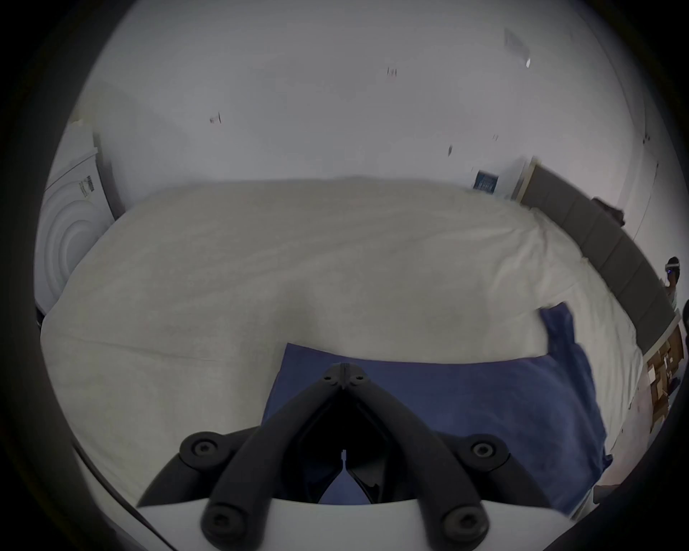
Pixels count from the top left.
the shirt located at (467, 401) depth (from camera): 18.6 centimeters
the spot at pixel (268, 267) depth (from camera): 32.1 centimeters
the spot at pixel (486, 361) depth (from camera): 22.7 centimeters
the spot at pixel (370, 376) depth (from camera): 21.0 centimeters
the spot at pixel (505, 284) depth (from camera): 34.6 centimeters
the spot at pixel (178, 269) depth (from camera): 29.3 centimeters
